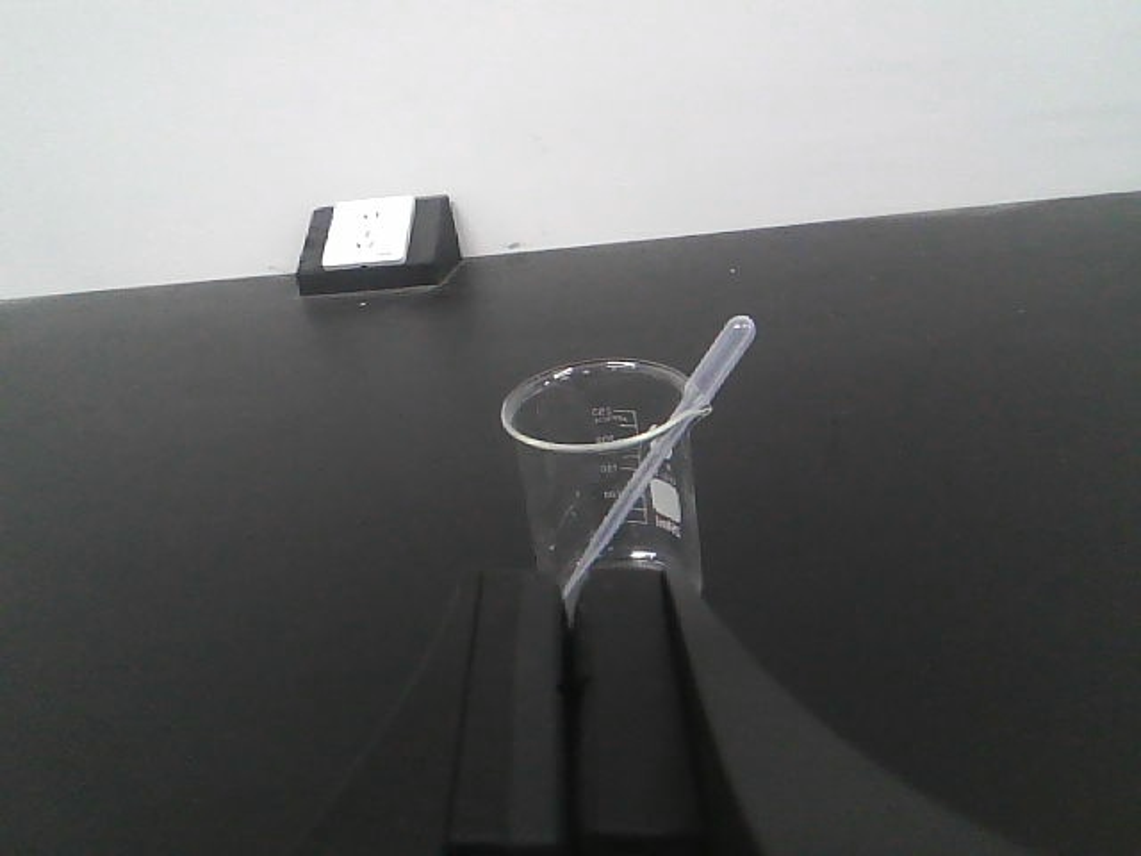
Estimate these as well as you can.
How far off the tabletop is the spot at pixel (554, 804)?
6.4 inches.
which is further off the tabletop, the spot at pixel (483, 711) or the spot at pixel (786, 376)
The spot at pixel (483, 711).
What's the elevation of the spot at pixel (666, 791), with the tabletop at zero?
6.2 inches.
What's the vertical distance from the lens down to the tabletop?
8.8 inches.
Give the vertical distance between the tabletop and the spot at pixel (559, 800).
6.4 inches.
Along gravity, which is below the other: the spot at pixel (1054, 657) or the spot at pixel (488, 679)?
The spot at pixel (1054, 657).
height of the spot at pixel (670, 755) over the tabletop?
6.2 inches.
